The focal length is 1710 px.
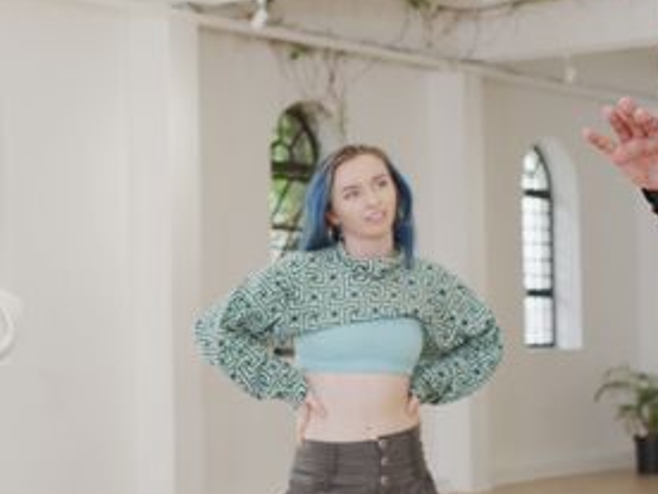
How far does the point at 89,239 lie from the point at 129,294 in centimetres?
43

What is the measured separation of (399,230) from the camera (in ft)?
13.1

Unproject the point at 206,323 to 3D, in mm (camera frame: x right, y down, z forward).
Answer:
(-295, 183, 4099)

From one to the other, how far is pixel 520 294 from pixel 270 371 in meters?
9.06

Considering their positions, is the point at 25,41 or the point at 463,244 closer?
the point at 25,41

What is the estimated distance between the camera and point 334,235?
400 centimetres

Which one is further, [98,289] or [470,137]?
[470,137]

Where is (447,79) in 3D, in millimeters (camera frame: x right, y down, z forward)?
(818, -1159, 11888)

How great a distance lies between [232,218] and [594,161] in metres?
4.41

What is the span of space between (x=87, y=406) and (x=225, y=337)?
18.2 feet

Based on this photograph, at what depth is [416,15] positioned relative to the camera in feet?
38.2

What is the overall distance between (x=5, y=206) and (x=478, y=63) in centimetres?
426

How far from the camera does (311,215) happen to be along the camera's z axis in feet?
13.1

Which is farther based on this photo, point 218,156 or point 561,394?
point 561,394

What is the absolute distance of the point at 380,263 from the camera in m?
3.91

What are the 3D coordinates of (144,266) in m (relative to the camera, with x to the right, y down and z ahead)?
(-1.05, 0.11, 9.65)

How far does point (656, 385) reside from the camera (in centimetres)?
1382

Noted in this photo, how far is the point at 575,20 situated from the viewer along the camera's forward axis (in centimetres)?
1142

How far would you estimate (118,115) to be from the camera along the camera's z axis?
9.68 metres

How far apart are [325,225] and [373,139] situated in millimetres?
7506

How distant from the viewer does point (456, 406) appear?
11947 millimetres
